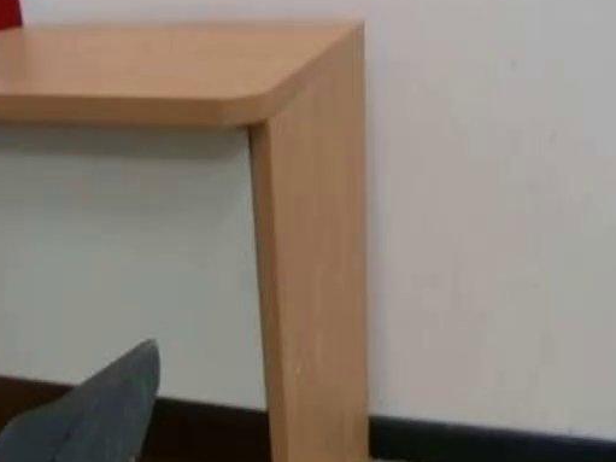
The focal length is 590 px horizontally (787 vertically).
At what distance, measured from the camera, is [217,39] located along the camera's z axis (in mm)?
586

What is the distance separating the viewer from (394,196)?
734 mm

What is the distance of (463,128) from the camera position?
69.3cm

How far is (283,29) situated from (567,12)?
1.016 feet

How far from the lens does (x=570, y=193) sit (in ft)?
2.26

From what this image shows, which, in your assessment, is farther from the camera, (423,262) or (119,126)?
(423,262)

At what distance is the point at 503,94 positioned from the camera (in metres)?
0.67

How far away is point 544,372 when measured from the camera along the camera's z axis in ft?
2.51

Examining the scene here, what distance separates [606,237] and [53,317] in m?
0.61

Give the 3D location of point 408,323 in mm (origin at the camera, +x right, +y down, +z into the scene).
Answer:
(138, 94, 785)

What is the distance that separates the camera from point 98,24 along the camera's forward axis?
0.72m

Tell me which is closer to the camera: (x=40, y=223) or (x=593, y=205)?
(x=40, y=223)

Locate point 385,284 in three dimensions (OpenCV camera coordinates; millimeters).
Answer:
(105, 53, 774)

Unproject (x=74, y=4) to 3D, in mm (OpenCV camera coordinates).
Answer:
(-281, -206, 748)

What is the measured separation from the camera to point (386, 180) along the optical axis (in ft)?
2.40

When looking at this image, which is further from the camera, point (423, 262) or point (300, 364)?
point (423, 262)

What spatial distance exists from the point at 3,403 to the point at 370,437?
46.8 cm

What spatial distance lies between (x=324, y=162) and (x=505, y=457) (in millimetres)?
489

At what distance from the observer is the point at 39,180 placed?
0.42 meters

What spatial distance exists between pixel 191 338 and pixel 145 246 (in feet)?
0.20

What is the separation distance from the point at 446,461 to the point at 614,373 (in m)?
0.25

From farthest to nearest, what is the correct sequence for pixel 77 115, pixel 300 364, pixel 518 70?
pixel 518 70 → pixel 300 364 → pixel 77 115

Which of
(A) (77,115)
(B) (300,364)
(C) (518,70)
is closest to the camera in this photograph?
(A) (77,115)
